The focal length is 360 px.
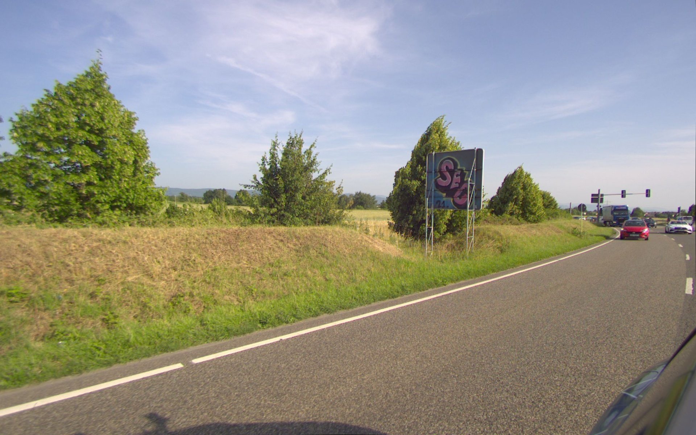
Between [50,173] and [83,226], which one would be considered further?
[50,173]

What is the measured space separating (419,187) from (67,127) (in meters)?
14.7

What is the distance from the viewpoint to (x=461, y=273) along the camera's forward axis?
9101 millimetres

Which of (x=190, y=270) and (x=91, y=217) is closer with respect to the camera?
(x=190, y=270)

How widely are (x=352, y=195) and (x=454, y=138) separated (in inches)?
295

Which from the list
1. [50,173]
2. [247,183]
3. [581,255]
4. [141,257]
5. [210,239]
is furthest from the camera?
[581,255]

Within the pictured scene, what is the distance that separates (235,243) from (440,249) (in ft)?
38.0

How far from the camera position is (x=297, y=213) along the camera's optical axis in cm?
1123

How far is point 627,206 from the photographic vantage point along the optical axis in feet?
214

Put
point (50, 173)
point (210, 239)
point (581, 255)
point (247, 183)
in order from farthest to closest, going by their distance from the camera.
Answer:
point (581, 255) > point (247, 183) > point (50, 173) > point (210, 239)

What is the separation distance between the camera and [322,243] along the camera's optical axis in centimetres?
868

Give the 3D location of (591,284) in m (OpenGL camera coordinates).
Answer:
(5.66, -1.55, -8.21)

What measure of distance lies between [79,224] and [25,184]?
4.86 ft

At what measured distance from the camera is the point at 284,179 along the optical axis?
11.2 metres

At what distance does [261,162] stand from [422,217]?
30.1 ft

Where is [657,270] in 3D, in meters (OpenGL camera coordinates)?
(9.07, -1.58, -10.38)

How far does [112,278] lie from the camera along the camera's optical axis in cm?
527

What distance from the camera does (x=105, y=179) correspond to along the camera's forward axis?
8119mm

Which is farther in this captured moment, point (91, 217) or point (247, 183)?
point (247, 183)

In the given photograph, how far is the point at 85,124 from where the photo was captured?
26.6 ft

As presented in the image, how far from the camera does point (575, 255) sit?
585 inches

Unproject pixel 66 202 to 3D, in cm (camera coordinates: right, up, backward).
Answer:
(-711, 27, -925)

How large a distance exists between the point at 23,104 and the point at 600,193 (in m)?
86.2
